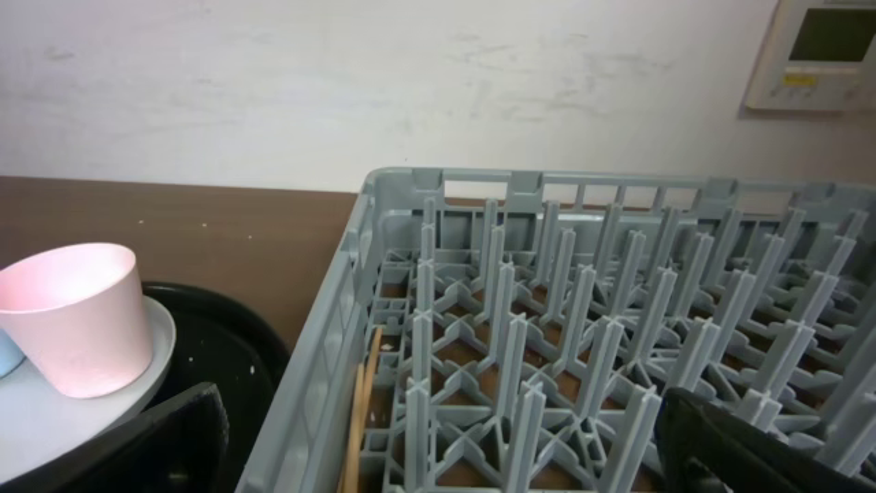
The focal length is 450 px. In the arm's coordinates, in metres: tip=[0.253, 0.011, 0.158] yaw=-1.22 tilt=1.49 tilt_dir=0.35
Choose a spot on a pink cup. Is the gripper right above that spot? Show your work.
Pink cup: pixel (74, 322)
Spot straight below the gripper: below the image
Error right in the image ≈ -0.209 m
Error up in the image ≈ 0.134 m
Image right, in the arm's axes = (cos(yaw), sin(yaw)) = (cos(-1.22), sin(-1.22)) = (0.344, -0.939)
Image up, in the arm's axes = (-sin(yaw), cos(yaw)) = (0.939, 0.344)
Move = error right * image right + error up * image up = -0.209 * (0.344, -0.939) + 0.134 * (0.939, 0.344) = (0.054, 0.242) m
Goal = tip + move = (0.253, 0.011) + (0.054, 0.242) = (0.307, 0.253) m
Length of the move = sqrt(0.054^2 + 0.242^2) = 0.248 m
Lined up (within 0.02 m)? 0.248 >= 0.02, so no
